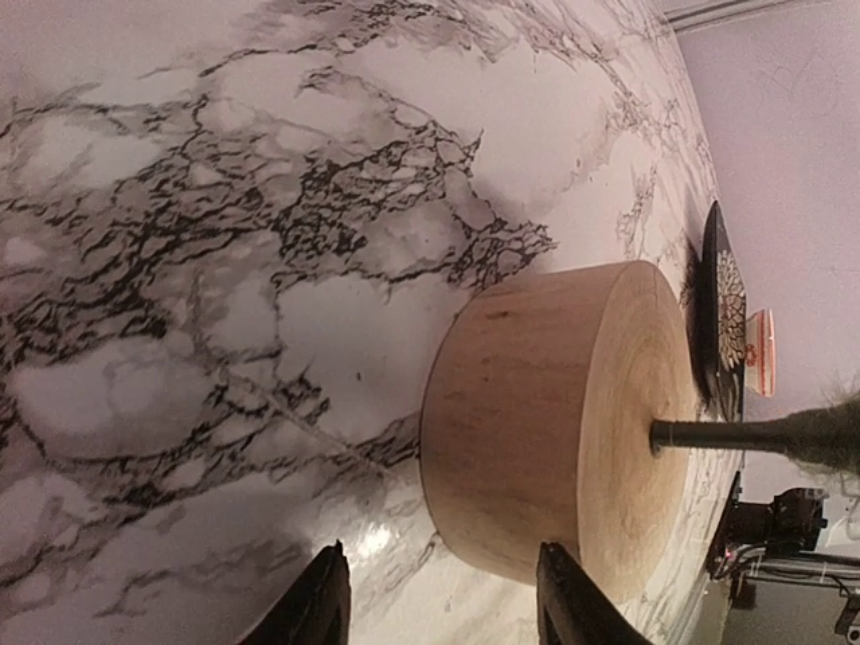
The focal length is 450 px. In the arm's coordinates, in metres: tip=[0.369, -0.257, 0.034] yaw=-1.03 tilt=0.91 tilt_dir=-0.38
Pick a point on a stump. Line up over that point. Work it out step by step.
Stump: at (552, 417)
Spot straight below the gripper: (373, 538)
Offset right in the image ≈ 0.020 m
Offset up in the image ≈ 0.033 m
Image right, in the arm's axes = (cos(yaw), sin(yaw)) = (cos(-1.03), sin(-1.03)) = (0.515, -0.857)
Image up, in the arm's axes = (-sin(yaw), cos(yaw)) = (0.857, 0.515)
Move = offset right × image right + offset up × image up = 0.020 × (0.515, -0.857) + 0.033 × (0.857, 0.515) = (0.039, 0.000) m
New position = tip + move = (0.369, -0.257) + (0.039, 0.000) = (0.408, -0.257) m
Length of the move = √(0.039² + 0.000²) = 0.039 m
Lined up already (within 0.02 m)? 0.039 ≥ 0.02, so no
